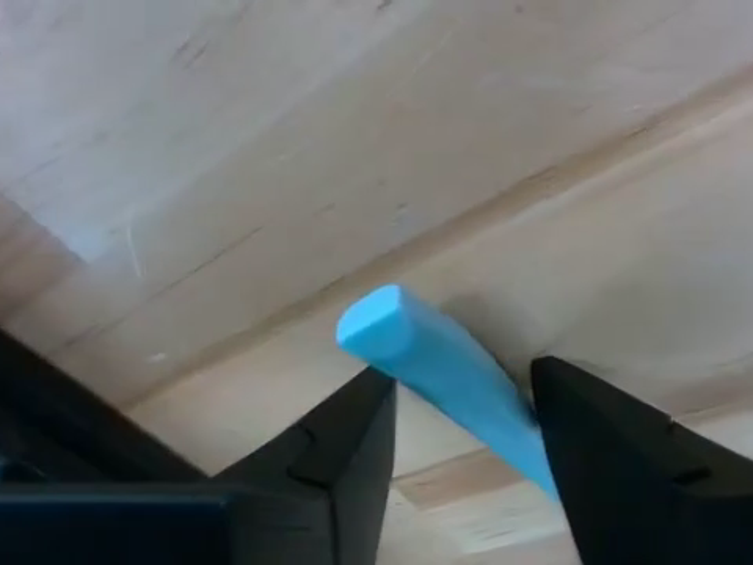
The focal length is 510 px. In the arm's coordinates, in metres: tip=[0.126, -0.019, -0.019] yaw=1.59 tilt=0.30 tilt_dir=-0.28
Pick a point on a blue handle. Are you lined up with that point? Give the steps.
Blue handle: at (443, 377)
Going straight down, the gripper lands at: (471, 375)
Gap right in the picture ~ -0.006 m
Gap up in the picture ~ 0.015 m
Picture right, in the arm's axes = (cos(yaw), sin(yaw)) = (cos(1.59), sin(1.59)) = (-0.019, 1.000)
Picture up, in the arm's axes = (-sin(yaw), cos(yaw)) = (-1.000, -0.019)
Move = gap right * picture right + gap up * picture up = -0.006 * (-0.019, 1.000) + 0.015 * (-1.000, -0.019) = (-0.015, -0.006) m
Target = tip + move = (0.126, -0.019) + (-0.015, -0.006) = (0.111, -0.025) m
Distance to move = sqrt((-0.015)**2 + (-0.006)**2) = 0.016 m
Lined up (within 0.02 m)? 0.016 < 0.02, so yes
